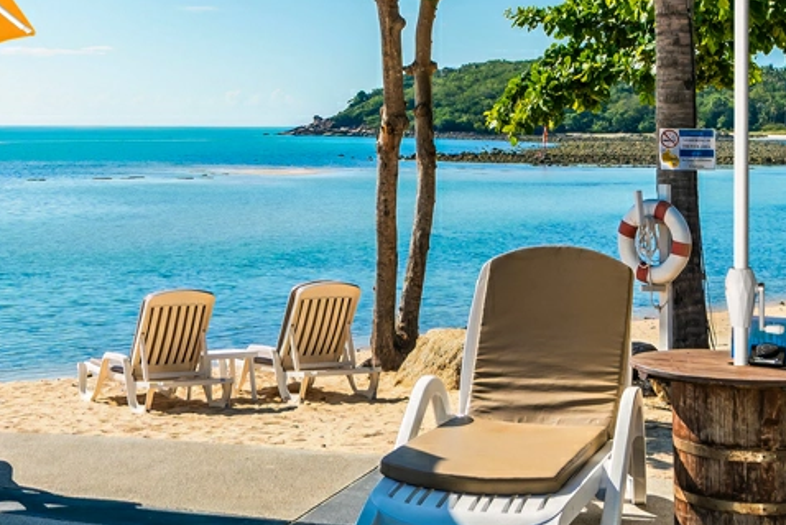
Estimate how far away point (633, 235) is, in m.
4.957
